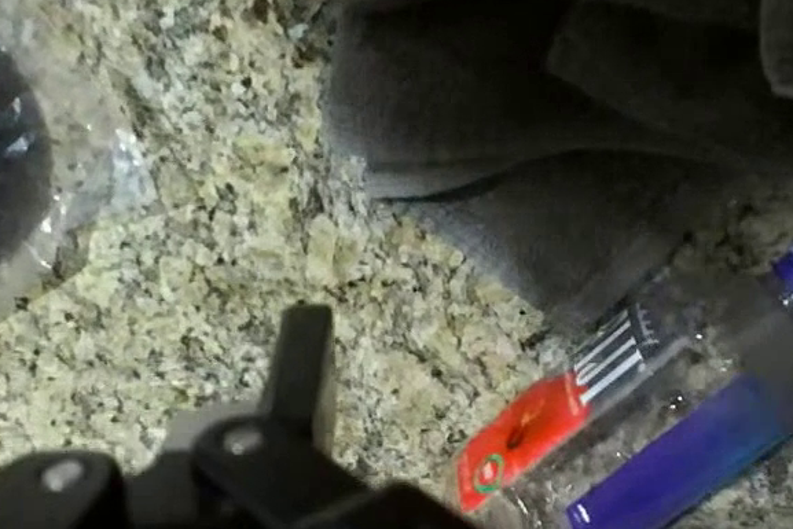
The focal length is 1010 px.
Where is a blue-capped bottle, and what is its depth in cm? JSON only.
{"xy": [672, 406], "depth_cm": 35.5}
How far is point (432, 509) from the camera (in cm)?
9.6
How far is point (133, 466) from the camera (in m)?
0.460
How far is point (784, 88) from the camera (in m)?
0.261
